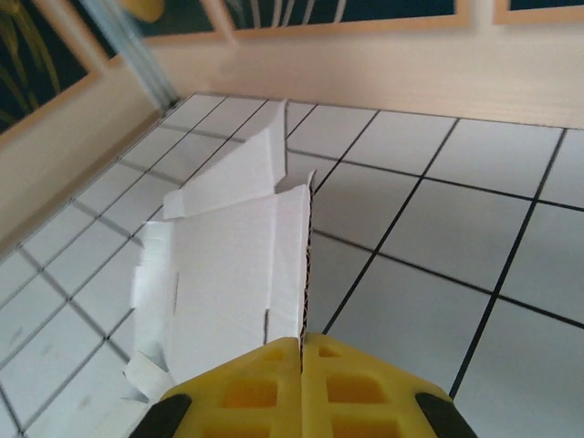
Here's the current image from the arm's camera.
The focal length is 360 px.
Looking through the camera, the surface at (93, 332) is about 37.5 cm away.
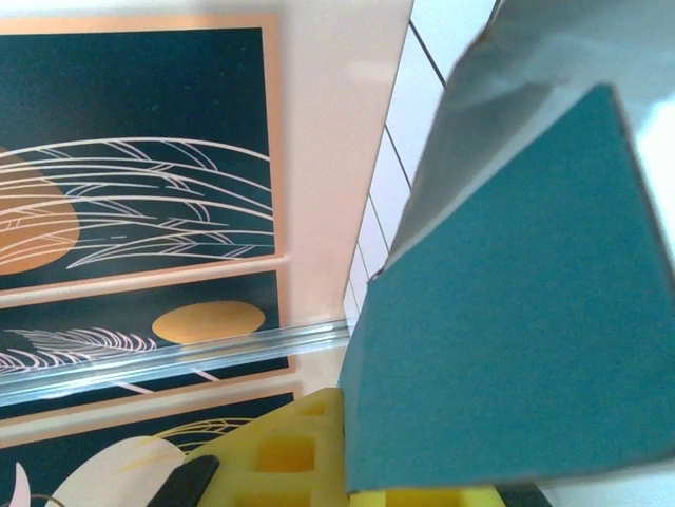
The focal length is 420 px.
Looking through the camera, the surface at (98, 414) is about 70.1 cm away.
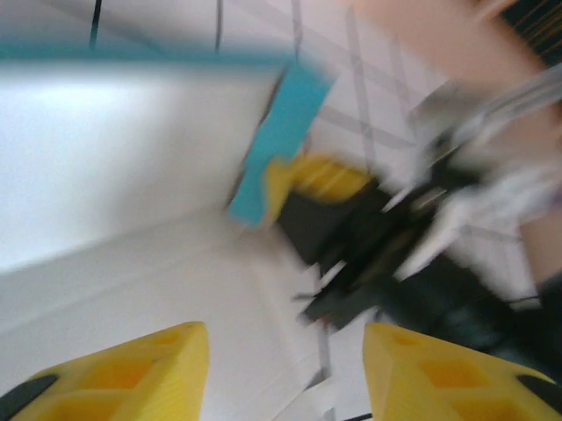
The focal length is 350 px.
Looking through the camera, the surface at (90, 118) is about 14.0 cm away.
